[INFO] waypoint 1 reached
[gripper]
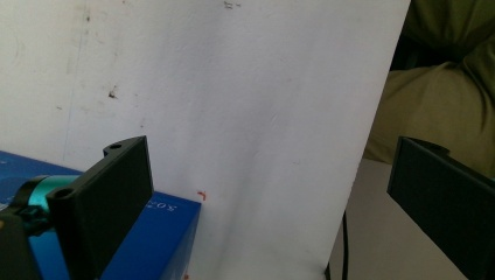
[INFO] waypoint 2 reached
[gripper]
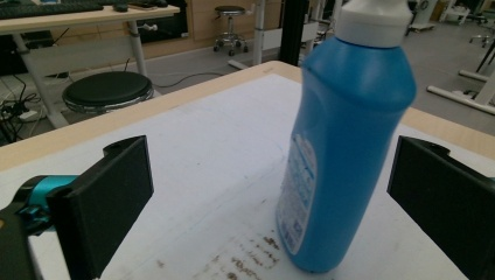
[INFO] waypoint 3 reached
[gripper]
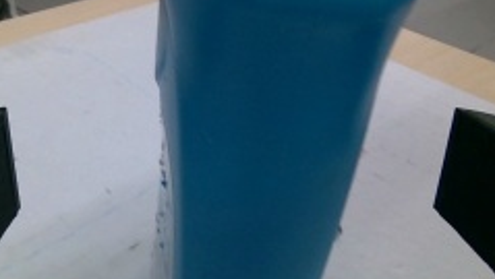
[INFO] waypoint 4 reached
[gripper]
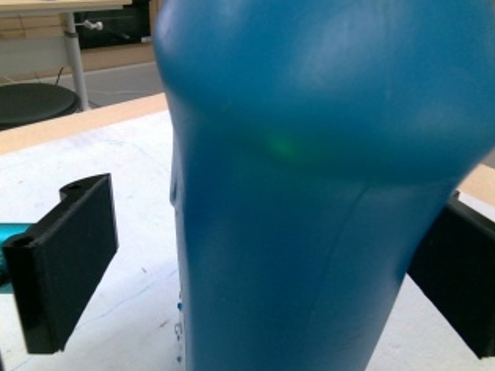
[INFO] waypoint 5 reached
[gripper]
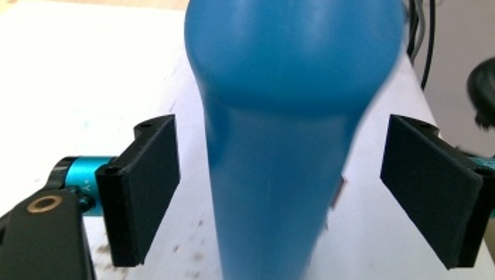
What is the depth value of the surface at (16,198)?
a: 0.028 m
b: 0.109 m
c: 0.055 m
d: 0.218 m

d

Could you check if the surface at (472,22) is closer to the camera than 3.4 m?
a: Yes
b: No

a

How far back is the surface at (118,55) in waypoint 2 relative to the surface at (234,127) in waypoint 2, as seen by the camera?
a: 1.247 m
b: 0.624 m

a

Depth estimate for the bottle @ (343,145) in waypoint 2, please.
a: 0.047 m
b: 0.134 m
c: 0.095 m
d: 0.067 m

b

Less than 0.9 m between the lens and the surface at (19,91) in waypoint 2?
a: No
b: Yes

a

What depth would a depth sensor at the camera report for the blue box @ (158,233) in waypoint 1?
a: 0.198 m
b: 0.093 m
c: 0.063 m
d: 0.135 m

a

